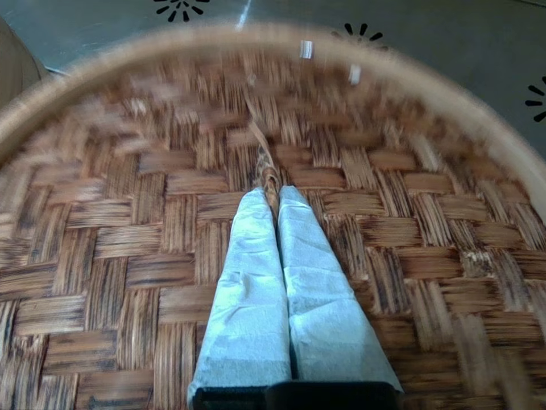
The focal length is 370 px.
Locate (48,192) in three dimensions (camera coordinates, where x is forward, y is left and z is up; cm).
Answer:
(17.0, 11.0, 0.6)

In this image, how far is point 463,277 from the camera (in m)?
0.162

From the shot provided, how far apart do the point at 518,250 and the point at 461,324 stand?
0.157 ft

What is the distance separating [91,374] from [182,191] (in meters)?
0.084

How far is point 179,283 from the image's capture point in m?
0.151

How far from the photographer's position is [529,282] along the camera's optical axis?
0.164 metres

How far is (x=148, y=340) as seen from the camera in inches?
5.39

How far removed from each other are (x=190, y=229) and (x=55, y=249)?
6.2 cm

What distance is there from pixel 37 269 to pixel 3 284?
1.5 cm

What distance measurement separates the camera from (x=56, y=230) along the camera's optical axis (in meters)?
0.163

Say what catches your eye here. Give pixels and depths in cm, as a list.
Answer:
- lid (102,257): 15.7 cm

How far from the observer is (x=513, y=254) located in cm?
17.0

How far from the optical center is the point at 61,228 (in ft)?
0.535

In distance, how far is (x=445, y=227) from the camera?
172 mm

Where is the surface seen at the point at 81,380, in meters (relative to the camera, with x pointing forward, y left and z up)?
(0.127, 0.070, -0.064)
